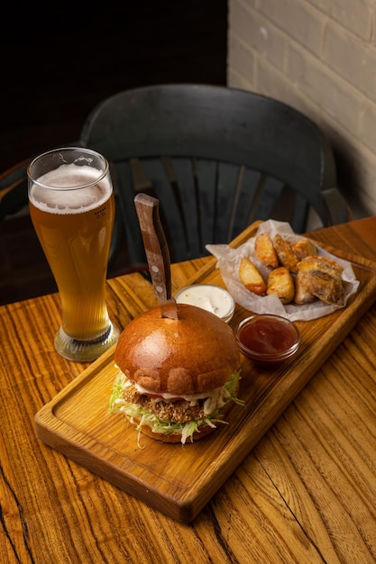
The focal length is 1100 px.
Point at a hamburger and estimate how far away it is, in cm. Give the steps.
Position in the image: (176, 374)
Endpoints: (152, 437), (201, 309)
Span in the image = sqrt((201 - 152)**2 + (437 - 309)**2) = 137 px
True span ~ 12.2 cm
Depth = focal length * true span / span in the image = 1100 * 12.2 / 137 = 98.0 cm
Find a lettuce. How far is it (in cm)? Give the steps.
Position in the image: (162, 424)
Endpoints: (110, 410), (243, 404)
Span in the image = sqrt((243 - 110)**2 + (410 - 404)**2) = 133 px
True span ~ 12.1 cm
Depth = focal length * true span / span in the image = 1100 * 12.1 / 133 = 100.1 cm
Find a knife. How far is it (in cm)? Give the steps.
Position in the image: (156, 251)
Endpoints: (142, 193), (171, 318)
Span in the image = sqrt((171 - 142)**2 + (318 - 193)**2) = 128 px
True span ~ 10.9 cm
Depth = focal length * true span / span in the image = 1100 * 10.9 / 128 = 93.7 cm
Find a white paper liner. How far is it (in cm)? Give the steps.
Position in the image: (272, 301)
Endpoints: (206, 247), (346, 301)
Span in the image = sqrt((346 - 206)**2 + (301 - 247)**2) = 150 px
True span ~ 16.0 cm
Depth = focal length * true span / span in the image = 1100 * 16.0 / 150 = 117.3 cm
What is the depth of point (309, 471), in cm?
98.2
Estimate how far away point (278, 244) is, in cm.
119.2
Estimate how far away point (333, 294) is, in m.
1.133
